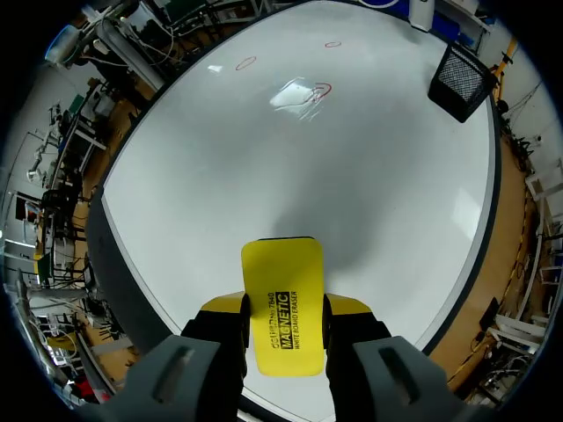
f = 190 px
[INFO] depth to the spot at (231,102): 8.5 inches.
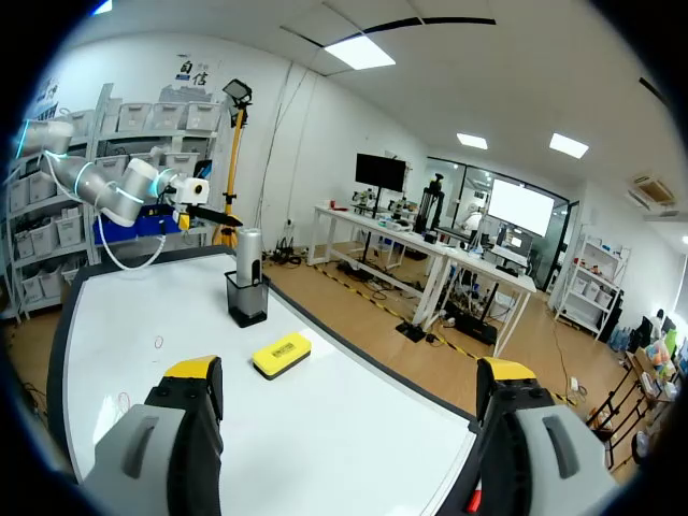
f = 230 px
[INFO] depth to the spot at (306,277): 97.9 inches.
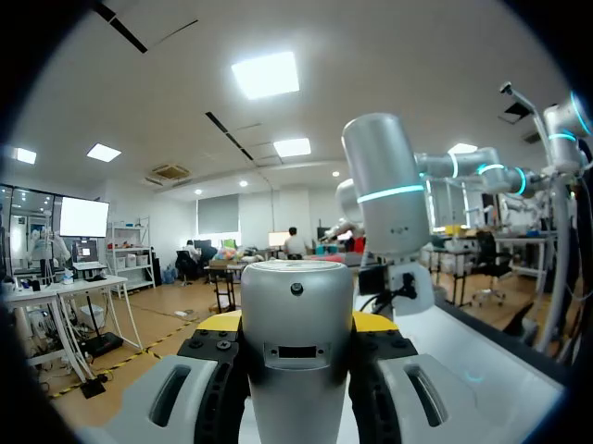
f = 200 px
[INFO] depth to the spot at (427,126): 94.3 inches.
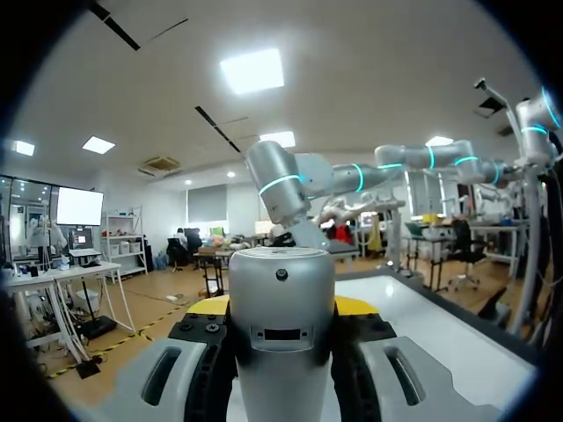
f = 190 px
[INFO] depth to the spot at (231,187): 201.7 inches.
